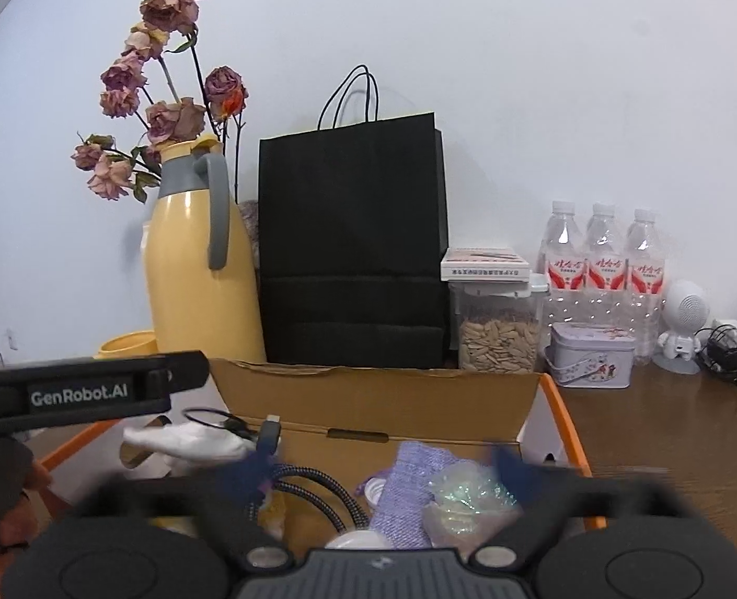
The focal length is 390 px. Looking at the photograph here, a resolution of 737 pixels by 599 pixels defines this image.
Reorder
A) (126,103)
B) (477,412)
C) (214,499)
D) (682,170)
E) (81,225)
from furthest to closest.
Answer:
1. (81,225)
2. (126,103)
3. (682,170)
4. (477,412)
5. (214,499)

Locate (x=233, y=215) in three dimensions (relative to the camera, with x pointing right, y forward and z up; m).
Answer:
(-0.155, 0.425, 0.100)

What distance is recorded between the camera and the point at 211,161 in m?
0.359

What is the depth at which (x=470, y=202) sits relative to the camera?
0.543 m

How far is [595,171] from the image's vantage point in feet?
1.564

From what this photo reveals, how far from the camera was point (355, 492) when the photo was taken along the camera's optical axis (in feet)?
0.828

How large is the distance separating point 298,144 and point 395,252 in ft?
0.663

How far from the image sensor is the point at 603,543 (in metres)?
0.046

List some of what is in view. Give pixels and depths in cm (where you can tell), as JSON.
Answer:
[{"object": "braided cable", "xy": [338, 488]}, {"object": "shiny crumpled wrapper", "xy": [467, 497], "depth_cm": 17.3}]

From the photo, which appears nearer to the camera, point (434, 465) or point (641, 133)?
point (434, 465)

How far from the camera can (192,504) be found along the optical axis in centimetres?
6.6

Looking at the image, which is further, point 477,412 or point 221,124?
point 221,124

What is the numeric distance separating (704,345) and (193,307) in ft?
2.320

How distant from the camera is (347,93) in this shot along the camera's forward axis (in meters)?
0.554

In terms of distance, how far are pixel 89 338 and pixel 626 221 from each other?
121.4 centimetres

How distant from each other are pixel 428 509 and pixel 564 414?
107mm

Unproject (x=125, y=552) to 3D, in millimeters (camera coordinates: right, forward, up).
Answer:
(-41, 44, -39)

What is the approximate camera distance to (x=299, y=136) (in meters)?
0.492
